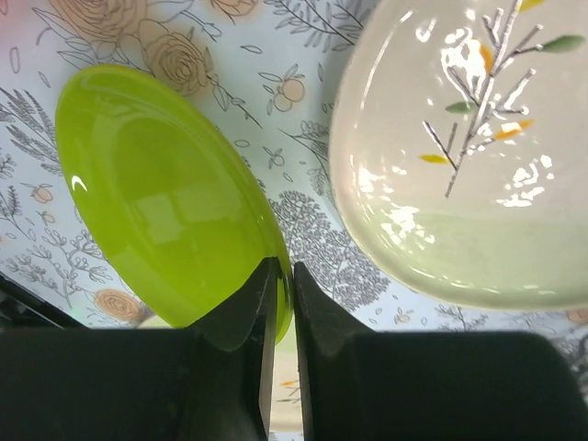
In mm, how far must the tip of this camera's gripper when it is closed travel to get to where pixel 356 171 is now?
59

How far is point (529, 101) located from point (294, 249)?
0.138 m

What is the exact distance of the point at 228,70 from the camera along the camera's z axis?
0.157m

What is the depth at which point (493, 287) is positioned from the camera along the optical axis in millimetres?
211

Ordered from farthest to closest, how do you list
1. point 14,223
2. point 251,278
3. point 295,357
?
1. point 295,357
2. point 14,223
3. point 251,278

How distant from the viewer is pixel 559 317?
231mm

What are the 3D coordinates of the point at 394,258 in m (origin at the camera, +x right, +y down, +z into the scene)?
(0.061, 0.020, 0.204)

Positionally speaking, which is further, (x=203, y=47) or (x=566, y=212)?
(x=566, y=212)

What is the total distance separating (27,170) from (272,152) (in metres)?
0.146

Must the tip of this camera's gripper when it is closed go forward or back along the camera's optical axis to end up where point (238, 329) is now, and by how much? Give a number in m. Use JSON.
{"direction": "back", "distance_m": 0.071}

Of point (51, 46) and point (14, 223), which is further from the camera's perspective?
point (14, 223)

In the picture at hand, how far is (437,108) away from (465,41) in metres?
0.026

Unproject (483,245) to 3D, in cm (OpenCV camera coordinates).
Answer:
(10.6, 1.2, 19.3)

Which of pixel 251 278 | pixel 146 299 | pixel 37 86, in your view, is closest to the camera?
pixel 251 278

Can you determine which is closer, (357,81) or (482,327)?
(357,81)

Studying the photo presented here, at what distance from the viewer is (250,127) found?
173mm

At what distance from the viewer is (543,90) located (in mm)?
139

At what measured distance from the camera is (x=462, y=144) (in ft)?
0.517

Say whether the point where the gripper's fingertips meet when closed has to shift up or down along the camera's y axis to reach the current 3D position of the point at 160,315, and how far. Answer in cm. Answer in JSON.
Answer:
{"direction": "down", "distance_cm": 3.8}

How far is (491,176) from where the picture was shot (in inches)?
6.53

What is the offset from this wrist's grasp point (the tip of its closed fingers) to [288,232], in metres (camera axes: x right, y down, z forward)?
(0.003, -0.013, 0.064)

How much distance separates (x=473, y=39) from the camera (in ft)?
0.429

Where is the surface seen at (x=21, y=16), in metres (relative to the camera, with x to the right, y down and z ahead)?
(-0.114, -0.089, 0.153)

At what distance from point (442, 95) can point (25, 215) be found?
253 mm

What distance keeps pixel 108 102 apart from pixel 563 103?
0.187 metres

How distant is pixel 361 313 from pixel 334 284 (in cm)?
3.5

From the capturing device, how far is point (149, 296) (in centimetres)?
21.5
